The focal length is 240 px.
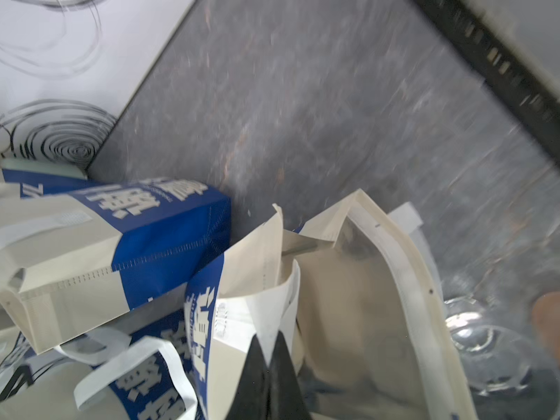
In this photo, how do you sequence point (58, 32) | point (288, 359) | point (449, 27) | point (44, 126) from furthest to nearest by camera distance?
point (44, 126) > point (58, 32) > point (449, 27) > point (288, 359)

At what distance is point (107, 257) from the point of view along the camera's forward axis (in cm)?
24.5

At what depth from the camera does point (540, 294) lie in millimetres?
265

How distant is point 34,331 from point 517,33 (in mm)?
567

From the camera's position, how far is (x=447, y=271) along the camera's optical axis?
0.978ft

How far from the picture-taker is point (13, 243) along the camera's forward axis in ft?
0.662

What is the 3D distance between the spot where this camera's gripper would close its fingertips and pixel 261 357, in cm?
1.9

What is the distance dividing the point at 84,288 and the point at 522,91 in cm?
51.0

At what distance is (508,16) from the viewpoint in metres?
0.271

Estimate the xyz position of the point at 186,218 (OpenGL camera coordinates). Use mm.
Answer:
(-134, -12, -327)

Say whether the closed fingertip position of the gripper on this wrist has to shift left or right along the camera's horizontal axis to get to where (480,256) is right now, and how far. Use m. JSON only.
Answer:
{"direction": "right", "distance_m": 0.236}

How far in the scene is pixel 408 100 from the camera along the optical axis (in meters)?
0.310

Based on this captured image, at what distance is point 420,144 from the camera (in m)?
0.306

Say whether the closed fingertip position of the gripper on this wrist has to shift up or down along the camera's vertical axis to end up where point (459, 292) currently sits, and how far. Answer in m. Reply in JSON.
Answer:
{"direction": "down", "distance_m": 0.041}

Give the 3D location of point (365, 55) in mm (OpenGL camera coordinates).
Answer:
(117, 198, -329)

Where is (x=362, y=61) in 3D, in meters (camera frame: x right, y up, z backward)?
(0.113, 0.192, -0.331)

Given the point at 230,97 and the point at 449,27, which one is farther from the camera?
the point at 230,97

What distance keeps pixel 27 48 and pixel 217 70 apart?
35.0 cm

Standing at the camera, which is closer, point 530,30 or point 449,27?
point 530,30

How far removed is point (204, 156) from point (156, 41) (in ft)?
0.947

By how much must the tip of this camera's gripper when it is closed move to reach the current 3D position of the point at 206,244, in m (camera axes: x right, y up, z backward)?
(-0.117, -0.002, -0.283)

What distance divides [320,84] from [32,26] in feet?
1.682

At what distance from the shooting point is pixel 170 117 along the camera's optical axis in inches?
19.32

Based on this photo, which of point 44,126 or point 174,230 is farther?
point 44,126

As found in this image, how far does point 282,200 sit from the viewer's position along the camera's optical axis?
15.29 inches

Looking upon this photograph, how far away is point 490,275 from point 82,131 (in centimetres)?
86.4

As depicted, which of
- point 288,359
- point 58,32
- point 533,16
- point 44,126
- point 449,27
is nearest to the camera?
point 288,359
